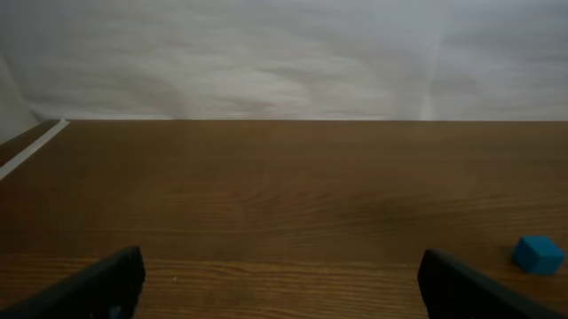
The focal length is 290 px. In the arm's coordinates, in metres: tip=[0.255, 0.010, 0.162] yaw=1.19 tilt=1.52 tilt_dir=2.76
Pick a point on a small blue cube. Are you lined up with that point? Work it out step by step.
Small blue cube: pixel (539, 253)
Spot straight below the gripper: below the image
Offset right in the image ≈ 0.244 m
Offset up in the image ≈ 0.146 m
Image right, in the arm's axes = (cos(yaw), sin(yaw)) = (cos(1.19), sin(1.19)) = (0.372, 0.928)
Image up, in the arm's axes = (-sin(yaw), cos(yaw)) = (-0.928, 0.372)
Move = offset right × image right + offset up × image up = 0.244 × (0.372, 0.928) + 0.146 × (-0.928, 0.372) = (-0.045, 0.281) m
New position = tip + move = (0.255, 0.010) + (-0.045, 0.281) = (0.210, 0.291) m
Length of the move = √((-0.045)² + 0.281²) = 0.285 m
Lined up (within 0.02 m)? 0.285 ≥ 0.02, so no
